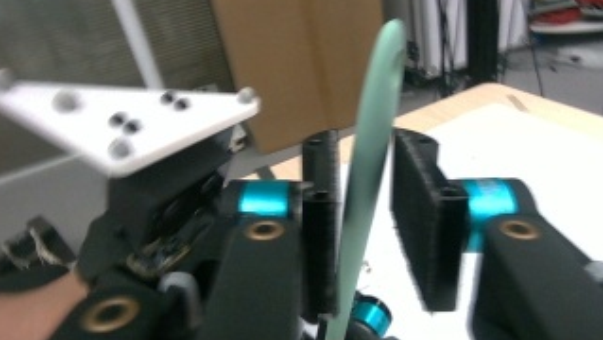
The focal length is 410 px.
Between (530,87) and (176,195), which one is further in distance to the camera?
(530,87)

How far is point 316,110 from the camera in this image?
6.611 feet

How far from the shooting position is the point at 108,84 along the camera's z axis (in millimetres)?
2360

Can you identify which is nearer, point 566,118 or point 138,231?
point 138,231

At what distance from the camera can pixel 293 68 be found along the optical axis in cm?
188.6

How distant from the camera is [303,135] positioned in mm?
2045

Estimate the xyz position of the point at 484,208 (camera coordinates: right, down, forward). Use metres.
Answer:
(0.035, 0.007, 0.077)

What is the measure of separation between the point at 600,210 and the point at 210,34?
2.341 m

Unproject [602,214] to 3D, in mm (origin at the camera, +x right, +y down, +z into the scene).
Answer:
(285, 42, 375)

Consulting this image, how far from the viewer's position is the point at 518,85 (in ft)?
7.091

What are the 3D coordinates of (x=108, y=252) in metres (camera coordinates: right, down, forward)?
(-0.076, 0.032, 0.168)

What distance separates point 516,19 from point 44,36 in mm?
2660

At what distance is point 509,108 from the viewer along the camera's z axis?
0.590m

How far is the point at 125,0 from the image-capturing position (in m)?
1.857

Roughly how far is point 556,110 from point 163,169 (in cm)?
60.6

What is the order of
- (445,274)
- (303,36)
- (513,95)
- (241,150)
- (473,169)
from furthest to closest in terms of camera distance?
(241,150)
(303,36)
(513,95)
(473,169)
(445,274)

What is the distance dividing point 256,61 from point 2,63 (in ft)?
4.473

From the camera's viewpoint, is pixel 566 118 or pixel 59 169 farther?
pixel 59 169

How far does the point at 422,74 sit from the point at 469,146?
1.795 m

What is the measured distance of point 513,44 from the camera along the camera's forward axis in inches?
97.20

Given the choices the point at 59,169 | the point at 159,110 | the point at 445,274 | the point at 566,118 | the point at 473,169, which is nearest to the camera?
the point at 445,274

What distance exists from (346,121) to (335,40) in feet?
1.383

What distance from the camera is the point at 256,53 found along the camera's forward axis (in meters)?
1.807
